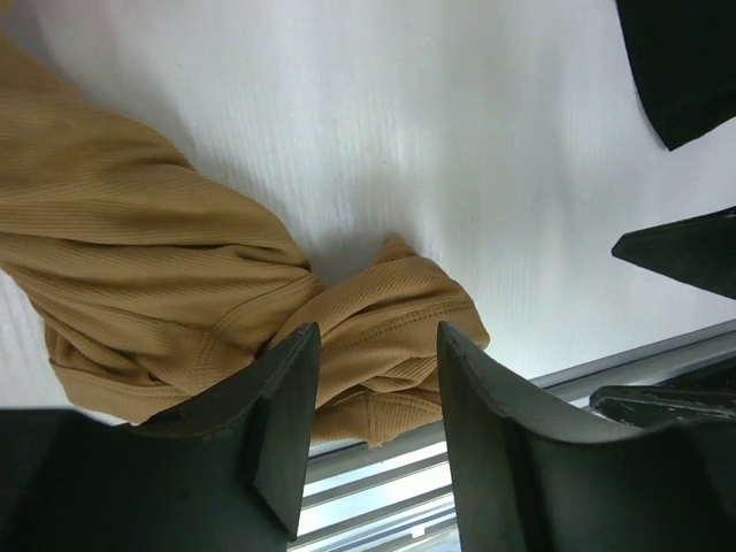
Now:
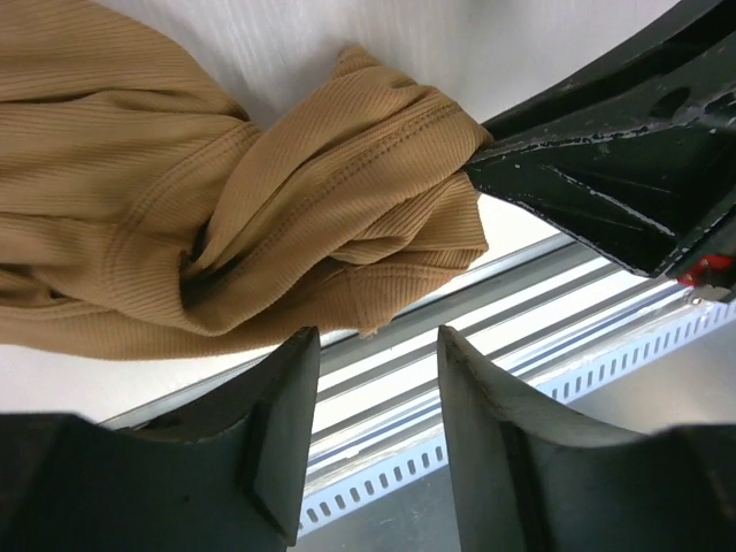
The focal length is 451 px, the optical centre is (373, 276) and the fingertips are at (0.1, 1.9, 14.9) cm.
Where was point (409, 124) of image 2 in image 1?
[434, 308]
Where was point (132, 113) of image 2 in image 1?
[242, 261]
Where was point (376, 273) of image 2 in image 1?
[388, 400]
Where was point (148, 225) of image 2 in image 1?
[228, 336]
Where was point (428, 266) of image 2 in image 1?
[428, 401]
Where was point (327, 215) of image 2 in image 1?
[361, 355]
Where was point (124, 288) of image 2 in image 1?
[210, 382]
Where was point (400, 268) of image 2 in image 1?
[407, 399]
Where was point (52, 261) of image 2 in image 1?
[154, 352]
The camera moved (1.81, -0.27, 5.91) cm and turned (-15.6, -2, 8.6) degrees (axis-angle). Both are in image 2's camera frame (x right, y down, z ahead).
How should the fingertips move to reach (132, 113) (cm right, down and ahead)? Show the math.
In image 1: (242, 261)
Lens distortion: small
Corrected for the turn = (242, 261) rotated by (15.6, 2, -8.6) degrees = (244, 155)
Parallax in x = 244 − 132 = 112 px
Pixels from centre = 244 − 373 = -129 px
Depth = (focal length × move right − pixels from centre × move ahead) / parallax = (451 × 1.81 − (-129) × 5.91) / 112 = (816.31 − (-762.39)) / 112 = 1578.7 / 112 = 14.1 cm
Right of the camera = (x − centre x) × depth / focal length = (132 − 373) × 14.1 / 451 = -7.5 cm
Down from the camera = (y − centre y) × depth / focal length = (113 − 276) × 14.1 / 451 = -5.1 cm
From the fingertips = (right, down, depth) − fingertips = (-7.5, -5.1, 14.1) − (0.1, 1.9, 14.9) = (-7.6, -7.0, -0.8) cm
Would closing now pinch that exact spot? no
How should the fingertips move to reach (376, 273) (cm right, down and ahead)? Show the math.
In image 1: (388, 400)
Lens distortion: small
Corrected for the turn = (388, 400) rotated by (15.6, 2, -8.6) degrees = (412, 270)
Parallax in x = 412 − 376 = 36 px
Pixels from centre = 412 − 373 = 39 px
Depth = (focal length × move right − pixels from centre × move ahead) / parallax = (451 × 1.81 − 39 × 5.91) / 36 = (816.31 − 230.49) / 36 = 585.82 / 36 = 16.3 cm
Right of the camera = (x − centre x) × depth / focal length = (376 − 373) × 16.3 / 451 = 0.1 cm
Down from the camera = (y − centre y) × depth / focal length = (273 − 276) × 16.3 / 451 = -0.1 cm
From the fingertips = (right, down, depth) − fingertips = (0.1, -0.1, 16.3) − (0.1, 1.9, 14.9) = (0.0, -2.0, 1.4) cm
Would closing now pinch that exact spot? no
